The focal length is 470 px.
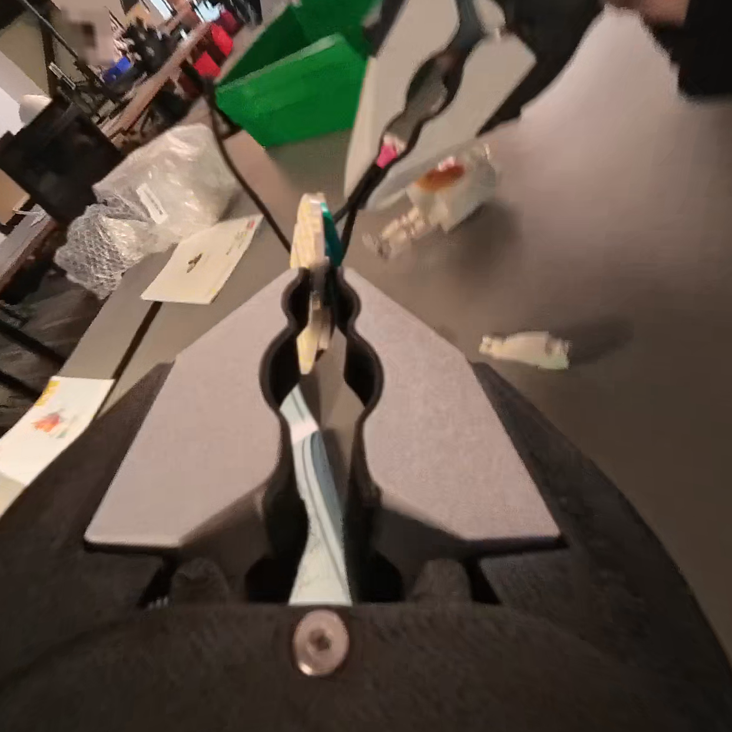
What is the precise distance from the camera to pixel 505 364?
268 millimetres

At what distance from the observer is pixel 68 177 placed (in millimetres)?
1820

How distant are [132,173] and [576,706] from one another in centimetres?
66.3

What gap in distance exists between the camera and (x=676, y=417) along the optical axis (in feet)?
0.704

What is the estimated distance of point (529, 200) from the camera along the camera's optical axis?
1.061 feet

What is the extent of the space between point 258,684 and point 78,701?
0.017 m

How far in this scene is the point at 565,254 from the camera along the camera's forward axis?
28.6 centimetres

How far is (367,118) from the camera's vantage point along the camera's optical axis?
215mm

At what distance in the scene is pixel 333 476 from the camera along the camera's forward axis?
29.1 centimetres

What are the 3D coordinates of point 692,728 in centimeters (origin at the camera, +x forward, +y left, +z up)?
(5.5, -3.2, -3.6)

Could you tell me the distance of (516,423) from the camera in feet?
0.283

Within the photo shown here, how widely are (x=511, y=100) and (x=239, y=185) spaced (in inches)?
19.76

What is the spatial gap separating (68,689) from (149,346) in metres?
0.514

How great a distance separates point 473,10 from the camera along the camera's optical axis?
8.25 inches

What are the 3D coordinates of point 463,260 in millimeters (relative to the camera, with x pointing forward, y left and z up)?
(327, -66, 75)

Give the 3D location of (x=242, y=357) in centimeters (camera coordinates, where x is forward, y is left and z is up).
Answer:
(9.5, 2.6, 0.2)
